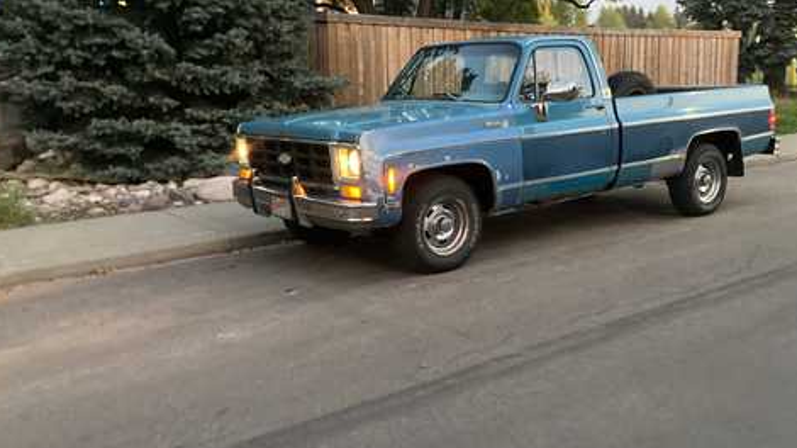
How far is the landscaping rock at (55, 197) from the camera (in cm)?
933.2
